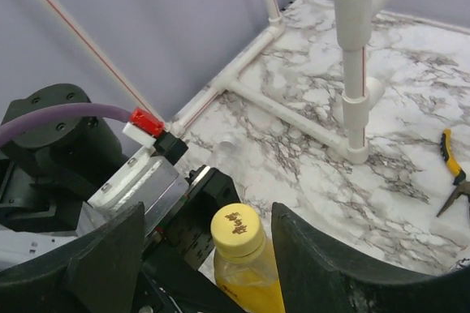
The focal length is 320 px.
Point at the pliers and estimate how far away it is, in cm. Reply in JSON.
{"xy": [464, 187], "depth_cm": 45.6}
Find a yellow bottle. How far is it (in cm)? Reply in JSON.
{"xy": [246, 274], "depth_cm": 19.9}
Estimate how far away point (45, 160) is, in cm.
20.1
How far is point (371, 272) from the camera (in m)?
0.07
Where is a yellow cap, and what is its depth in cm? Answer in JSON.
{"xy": [237, 229], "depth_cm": 17.8}
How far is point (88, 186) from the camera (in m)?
0.22
